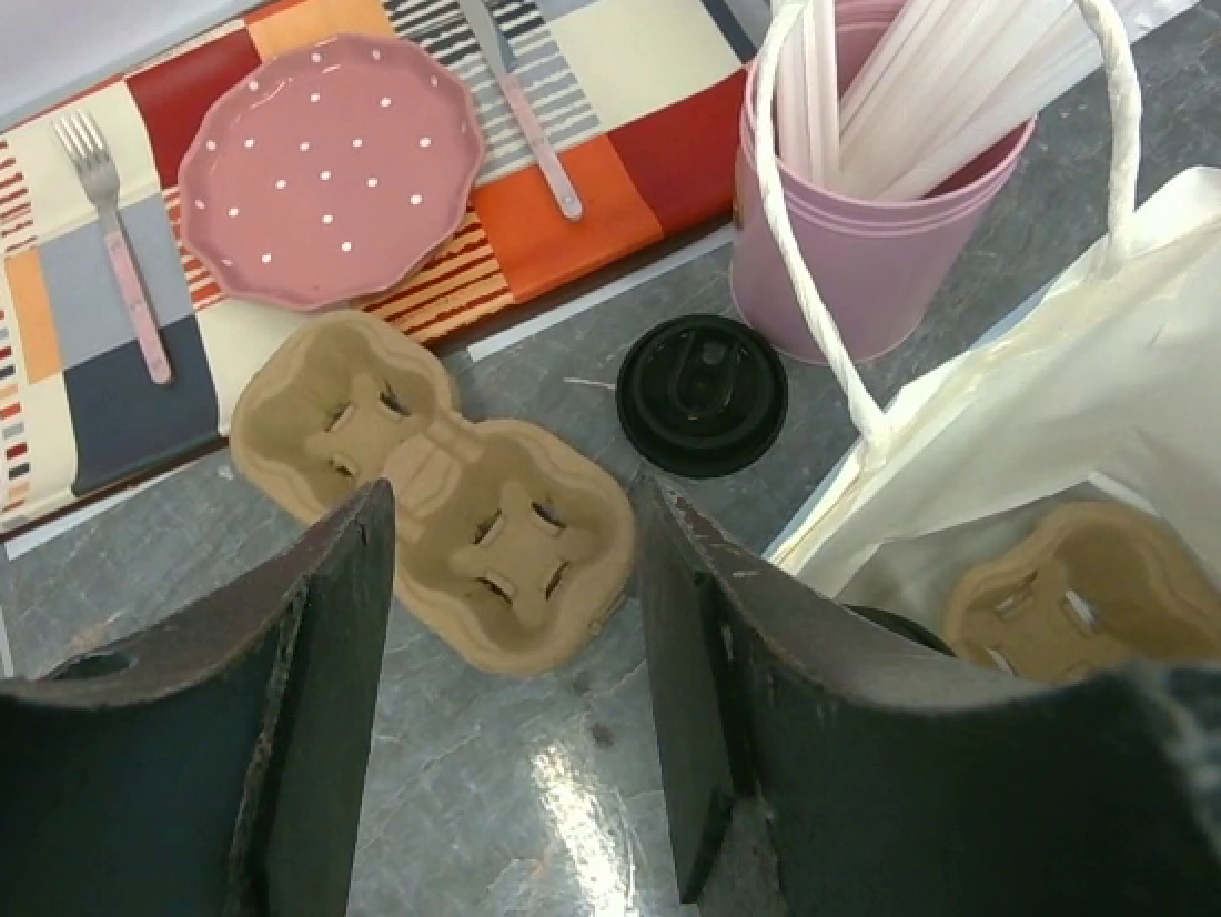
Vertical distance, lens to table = 18 inches.
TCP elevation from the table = 12 inches.
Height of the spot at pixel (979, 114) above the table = 6 inches.
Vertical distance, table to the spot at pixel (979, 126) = 6 inches.
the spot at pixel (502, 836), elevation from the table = 0 inches.
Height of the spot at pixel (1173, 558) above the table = 2 inches.
